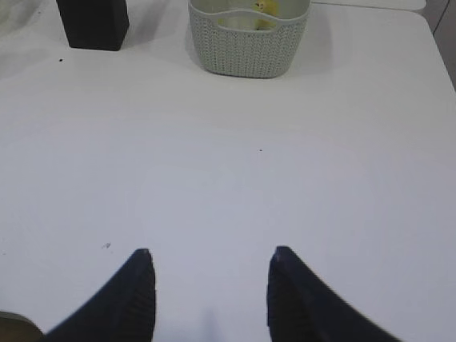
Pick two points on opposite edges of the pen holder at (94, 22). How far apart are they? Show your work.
Real span ≈ 9.4 cm
Edge pixels: (63, 25), (129, 25)
Span in the image = 129 - 63 = 66 px
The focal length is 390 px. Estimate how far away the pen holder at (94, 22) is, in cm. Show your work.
Depth = focal length * real span / span in the image = 390 * 9.4 / 66 = 55.5 cm
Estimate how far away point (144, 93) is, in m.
0.510
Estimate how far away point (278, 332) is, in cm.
10.5
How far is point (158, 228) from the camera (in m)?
0.383
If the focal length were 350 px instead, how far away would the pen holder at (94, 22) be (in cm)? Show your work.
Depth = focal length * real span / span in the image = 350 * 9.4 / 66 = 49.8 cm
